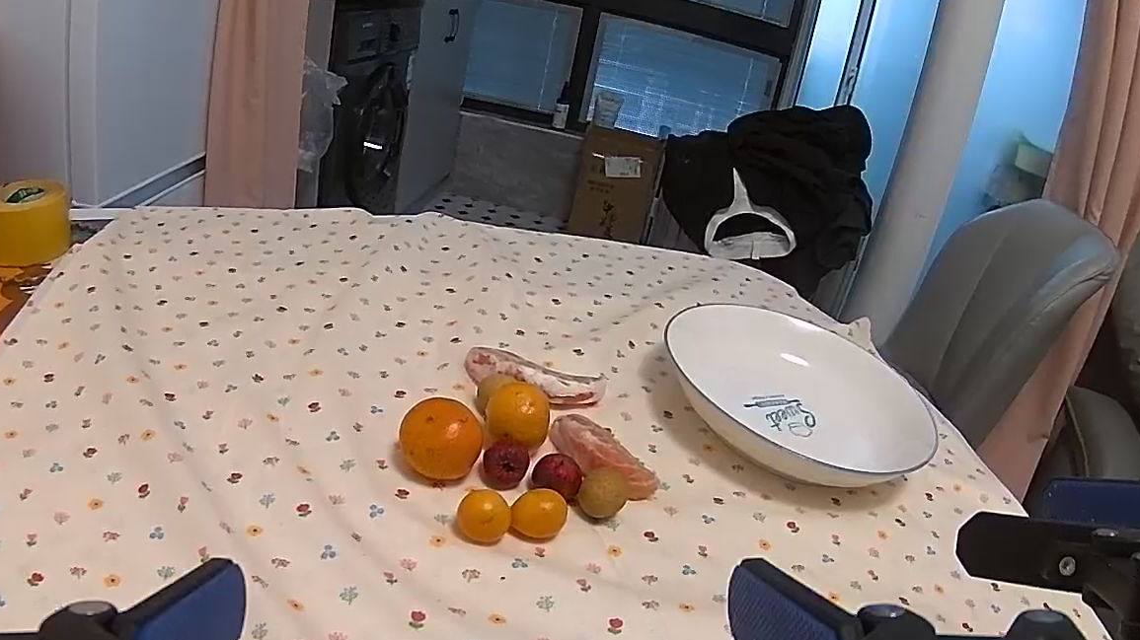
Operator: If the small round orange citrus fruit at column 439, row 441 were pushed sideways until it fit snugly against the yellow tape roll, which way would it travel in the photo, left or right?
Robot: Left
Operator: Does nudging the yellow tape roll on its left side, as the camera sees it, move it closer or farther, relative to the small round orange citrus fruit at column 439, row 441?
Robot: Closer
